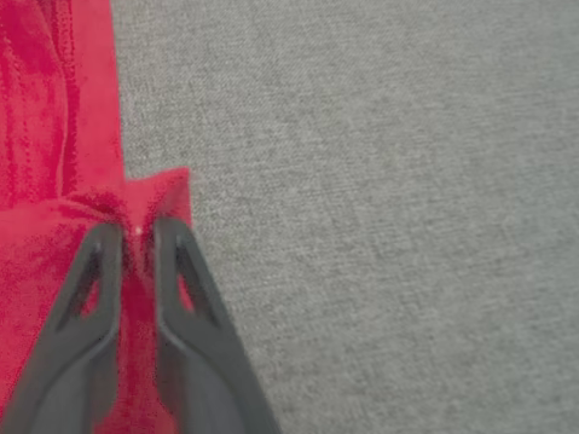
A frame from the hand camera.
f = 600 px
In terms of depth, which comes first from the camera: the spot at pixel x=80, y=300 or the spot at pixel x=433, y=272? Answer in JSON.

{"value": "spot at pixel x=80, y=300"}

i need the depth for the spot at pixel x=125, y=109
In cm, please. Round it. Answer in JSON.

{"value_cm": 16}

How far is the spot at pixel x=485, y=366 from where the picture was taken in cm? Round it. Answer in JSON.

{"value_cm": 15}

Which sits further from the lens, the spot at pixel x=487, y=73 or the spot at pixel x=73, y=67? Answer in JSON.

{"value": "spot at pixel x=487, y=73"}

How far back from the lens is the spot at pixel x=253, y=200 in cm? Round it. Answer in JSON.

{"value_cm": 15}

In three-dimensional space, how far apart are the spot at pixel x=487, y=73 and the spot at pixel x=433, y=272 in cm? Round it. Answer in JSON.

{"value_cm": 7}

